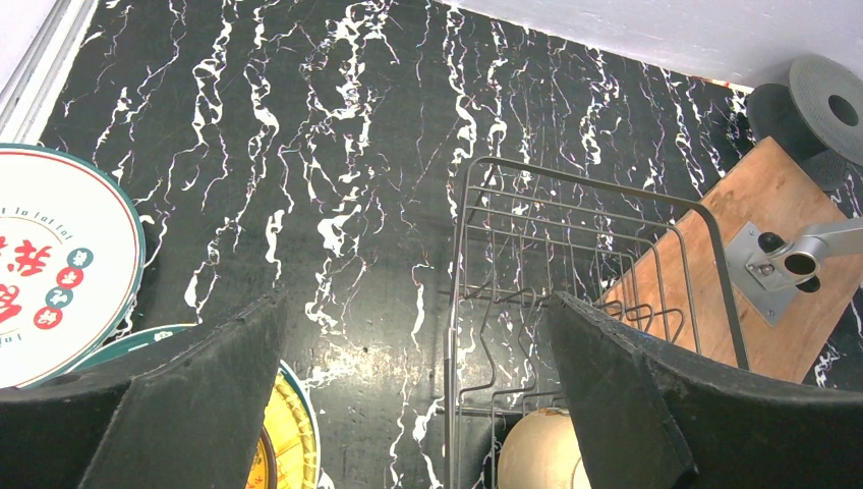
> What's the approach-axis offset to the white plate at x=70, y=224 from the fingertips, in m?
0.158
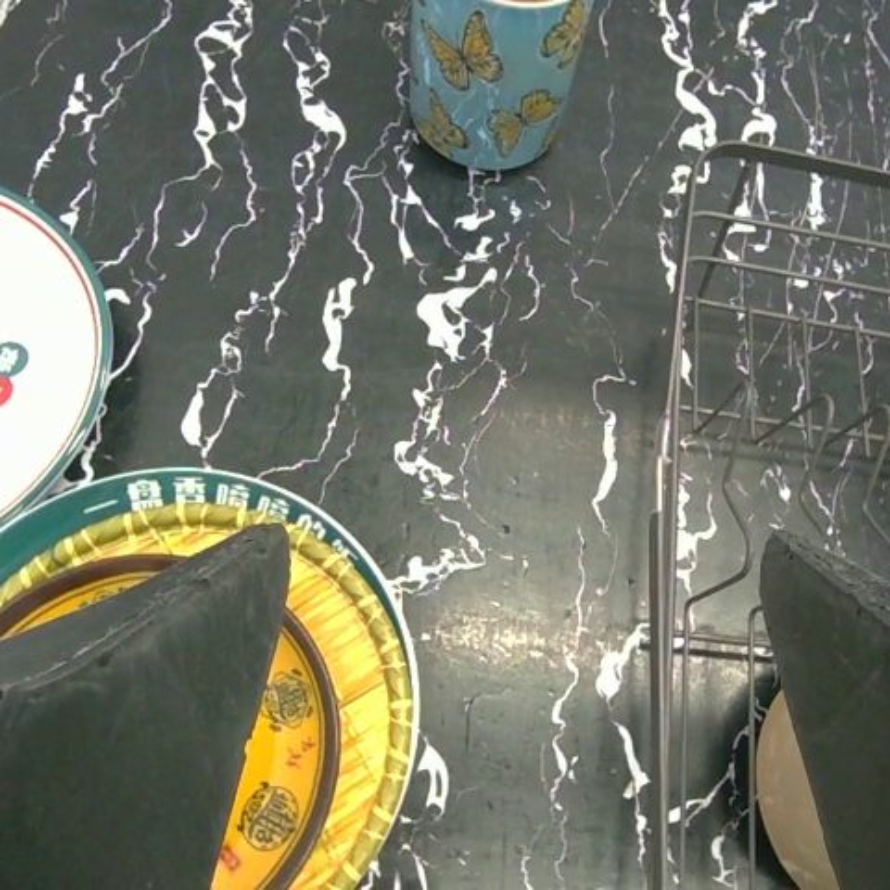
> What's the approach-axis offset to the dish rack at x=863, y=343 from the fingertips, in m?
0.252
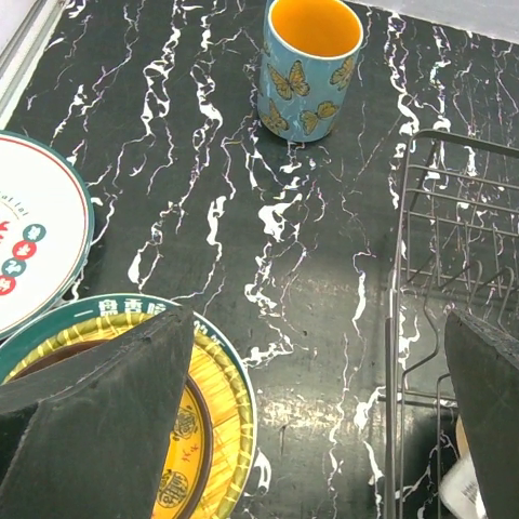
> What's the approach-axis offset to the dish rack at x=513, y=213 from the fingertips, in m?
0.263
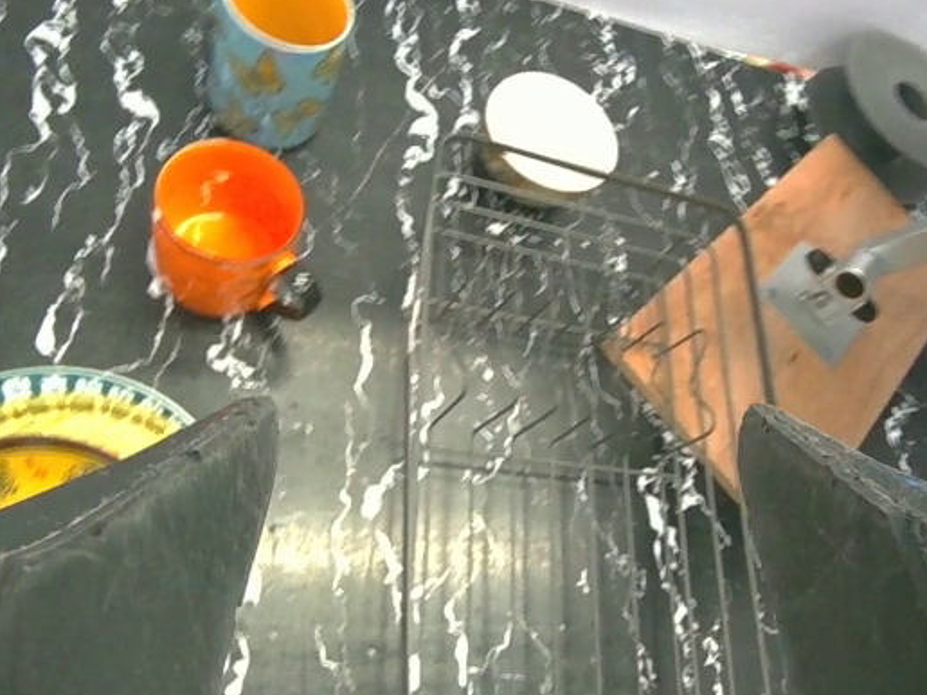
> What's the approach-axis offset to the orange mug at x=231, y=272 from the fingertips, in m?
0.237
